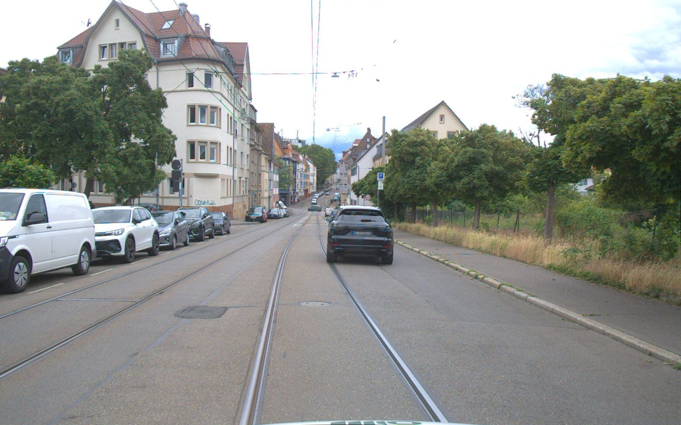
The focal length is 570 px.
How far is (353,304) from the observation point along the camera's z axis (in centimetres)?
962

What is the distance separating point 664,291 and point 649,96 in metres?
3.79

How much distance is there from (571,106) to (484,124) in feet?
29.9

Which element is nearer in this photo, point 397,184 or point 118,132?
point 118,132

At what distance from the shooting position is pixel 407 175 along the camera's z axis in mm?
32924

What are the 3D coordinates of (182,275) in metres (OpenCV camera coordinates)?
(-3.70, 1.43, 12.95)

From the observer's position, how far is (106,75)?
27.4 m

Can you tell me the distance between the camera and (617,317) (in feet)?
29.4

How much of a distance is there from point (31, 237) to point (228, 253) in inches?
322

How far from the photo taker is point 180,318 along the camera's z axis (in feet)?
27.0

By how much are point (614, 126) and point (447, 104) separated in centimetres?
5804

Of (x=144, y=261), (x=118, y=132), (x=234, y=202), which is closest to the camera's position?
(x=144, y=261)

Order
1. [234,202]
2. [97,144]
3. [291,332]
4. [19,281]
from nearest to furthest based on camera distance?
[291,332] < [19,281] < [97,144] < [234,202]

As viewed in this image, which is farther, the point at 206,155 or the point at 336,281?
the point at 206,155

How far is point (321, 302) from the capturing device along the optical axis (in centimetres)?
966

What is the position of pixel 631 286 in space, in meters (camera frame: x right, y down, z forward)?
(5.88, 1.52, 11.80)

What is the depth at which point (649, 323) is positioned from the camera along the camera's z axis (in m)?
8.45

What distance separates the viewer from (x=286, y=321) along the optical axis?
8.17 m

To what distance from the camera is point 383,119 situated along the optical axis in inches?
2391

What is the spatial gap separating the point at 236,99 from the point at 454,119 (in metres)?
25.8

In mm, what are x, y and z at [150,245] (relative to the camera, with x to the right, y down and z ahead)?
(-6357, 1121, 18623)

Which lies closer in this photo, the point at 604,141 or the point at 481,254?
the point at 604,141

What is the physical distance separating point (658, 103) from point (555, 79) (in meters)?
10.2
